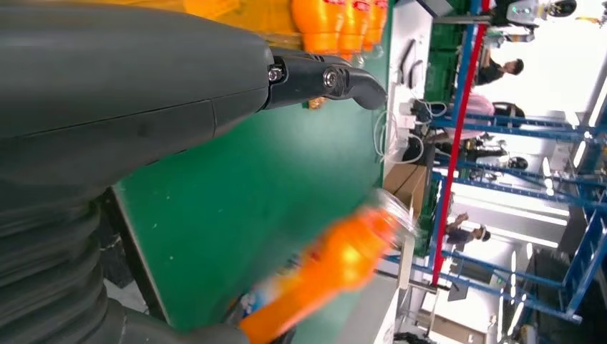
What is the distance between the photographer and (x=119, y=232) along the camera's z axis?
30.8 centimetres

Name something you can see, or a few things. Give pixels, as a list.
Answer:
- lifted bottle [336,266]
